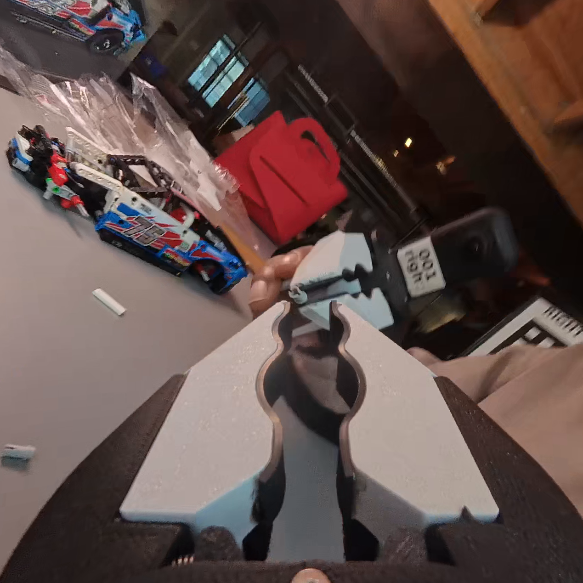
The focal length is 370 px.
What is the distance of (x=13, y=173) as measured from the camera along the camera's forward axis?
0.34 meters

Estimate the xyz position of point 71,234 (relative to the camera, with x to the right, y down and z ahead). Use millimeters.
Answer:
(-180, -42, 332)

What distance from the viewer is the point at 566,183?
3.84 m

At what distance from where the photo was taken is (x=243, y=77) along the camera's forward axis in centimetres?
507.6

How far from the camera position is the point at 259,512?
68mm

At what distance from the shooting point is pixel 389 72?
4.26 m

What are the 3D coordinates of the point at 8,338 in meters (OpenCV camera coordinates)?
(-0.142, 0.027, 0.196)

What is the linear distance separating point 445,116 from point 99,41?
421.5cm

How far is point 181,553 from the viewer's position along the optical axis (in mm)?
56

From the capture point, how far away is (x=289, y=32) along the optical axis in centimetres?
488.0

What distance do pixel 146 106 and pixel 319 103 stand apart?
506.3cm

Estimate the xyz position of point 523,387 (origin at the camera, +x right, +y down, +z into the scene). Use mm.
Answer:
(237, 100, 347)

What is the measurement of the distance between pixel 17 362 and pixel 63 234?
16.0cm

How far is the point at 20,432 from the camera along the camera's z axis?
16.0 cm

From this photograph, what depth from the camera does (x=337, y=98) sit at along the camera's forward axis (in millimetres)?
5123

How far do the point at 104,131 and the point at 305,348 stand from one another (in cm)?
44.1

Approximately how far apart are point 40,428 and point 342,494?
246 mm
